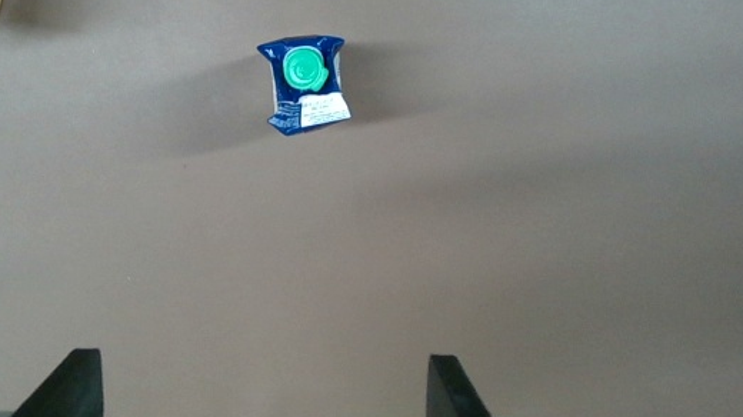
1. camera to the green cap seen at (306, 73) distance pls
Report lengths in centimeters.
42.1 centimeters
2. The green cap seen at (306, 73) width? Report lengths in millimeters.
30 millimeters
